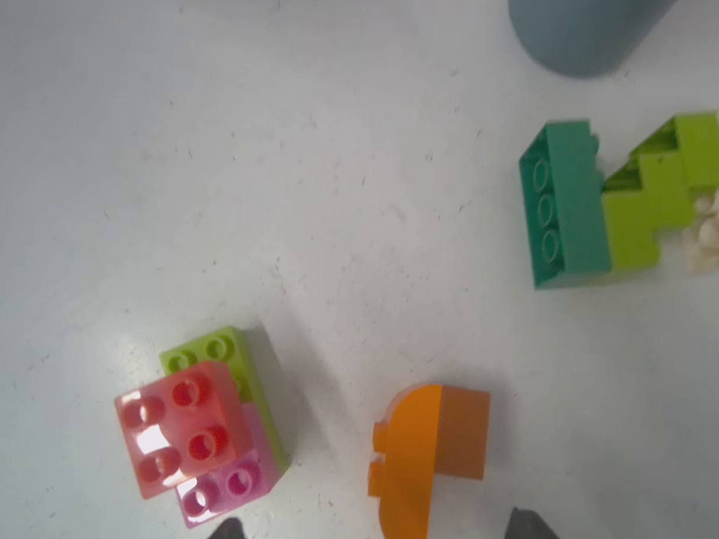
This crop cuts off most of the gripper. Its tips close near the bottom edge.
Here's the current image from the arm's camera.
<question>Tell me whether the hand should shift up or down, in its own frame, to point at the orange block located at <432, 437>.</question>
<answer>down</answer>
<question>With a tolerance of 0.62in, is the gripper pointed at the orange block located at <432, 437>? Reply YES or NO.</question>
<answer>NO</answer>
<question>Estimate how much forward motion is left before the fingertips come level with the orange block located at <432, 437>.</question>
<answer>2.1in</answer>
